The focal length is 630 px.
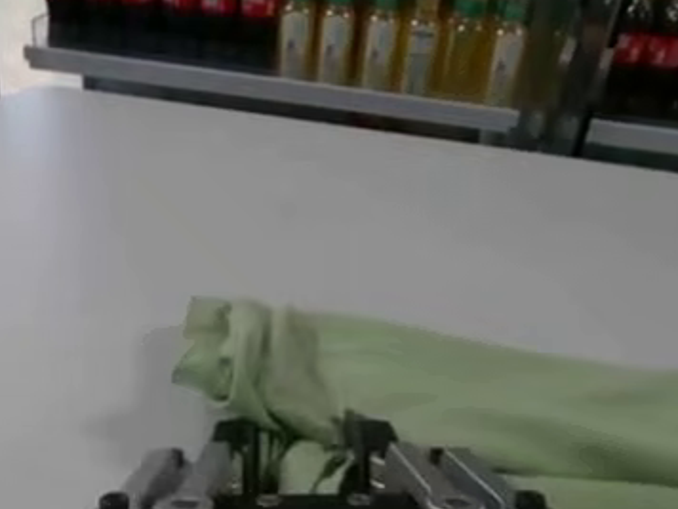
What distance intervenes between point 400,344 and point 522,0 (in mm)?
953

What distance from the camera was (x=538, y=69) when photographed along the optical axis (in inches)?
42.76

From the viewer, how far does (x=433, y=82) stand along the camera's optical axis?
113.7cm

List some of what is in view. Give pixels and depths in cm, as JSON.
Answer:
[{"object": "shirt", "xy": [568, 443], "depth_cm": 26.1}]

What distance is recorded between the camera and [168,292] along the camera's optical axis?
1.046 ft

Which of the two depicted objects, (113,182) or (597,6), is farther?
(597,6)

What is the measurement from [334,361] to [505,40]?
3.128ft

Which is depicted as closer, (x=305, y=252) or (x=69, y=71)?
(x=305, y=252)

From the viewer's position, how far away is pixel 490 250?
0.427 metres

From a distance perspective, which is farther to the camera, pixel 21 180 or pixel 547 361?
pixel 21 180

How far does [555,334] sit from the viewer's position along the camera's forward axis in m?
0.345

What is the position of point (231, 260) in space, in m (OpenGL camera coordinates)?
(-0.063, -0.003, -0.359)

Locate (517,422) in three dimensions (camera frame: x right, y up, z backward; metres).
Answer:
(0.073, -0.070, -0.267)

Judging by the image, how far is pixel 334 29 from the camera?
109.3cm

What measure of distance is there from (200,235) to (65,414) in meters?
0.171

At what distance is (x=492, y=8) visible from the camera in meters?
1.108

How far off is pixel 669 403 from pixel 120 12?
3.520 ft

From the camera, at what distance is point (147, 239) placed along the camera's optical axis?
366mm
